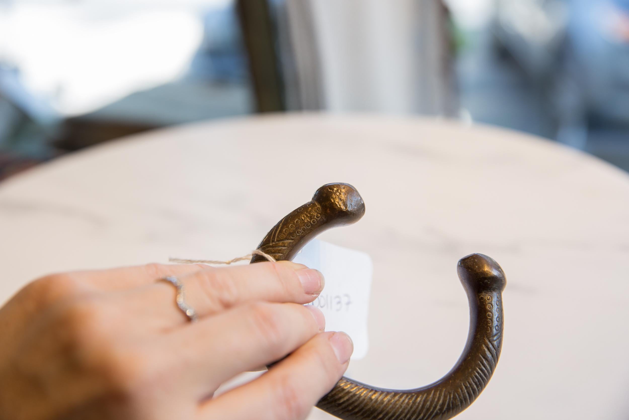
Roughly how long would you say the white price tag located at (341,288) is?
Around 52 mm.
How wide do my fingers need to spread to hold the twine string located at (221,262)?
Around 1 mm.
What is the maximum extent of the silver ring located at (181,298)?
Around 17 mm.
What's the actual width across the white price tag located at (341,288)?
Around 28 mm.
